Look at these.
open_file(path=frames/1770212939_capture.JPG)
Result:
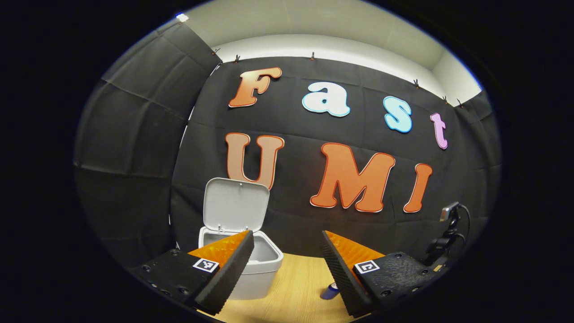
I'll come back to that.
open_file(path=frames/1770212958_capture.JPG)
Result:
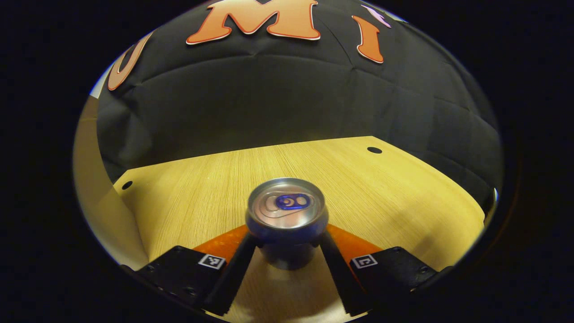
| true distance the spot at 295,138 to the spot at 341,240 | 15.7 in. |
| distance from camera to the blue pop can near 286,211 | 3.8 in. |
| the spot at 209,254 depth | 2.8 in. |
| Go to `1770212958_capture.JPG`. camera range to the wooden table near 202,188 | 10.5 in. |
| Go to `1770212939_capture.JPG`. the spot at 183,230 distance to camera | 25.1 in. |
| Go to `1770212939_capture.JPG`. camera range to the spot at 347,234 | 23.7 in. |
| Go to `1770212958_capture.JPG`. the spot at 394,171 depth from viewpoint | 12.1 in. |
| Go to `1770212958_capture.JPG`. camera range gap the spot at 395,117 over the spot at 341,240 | 16.1 in. |
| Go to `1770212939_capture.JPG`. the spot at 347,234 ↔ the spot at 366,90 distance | 34.6 in. |
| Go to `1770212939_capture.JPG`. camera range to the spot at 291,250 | 26.4 in. |
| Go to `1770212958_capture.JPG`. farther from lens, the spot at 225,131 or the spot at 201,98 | The spot at 225,131. |
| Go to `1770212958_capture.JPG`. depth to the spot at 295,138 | 18.2 in. |
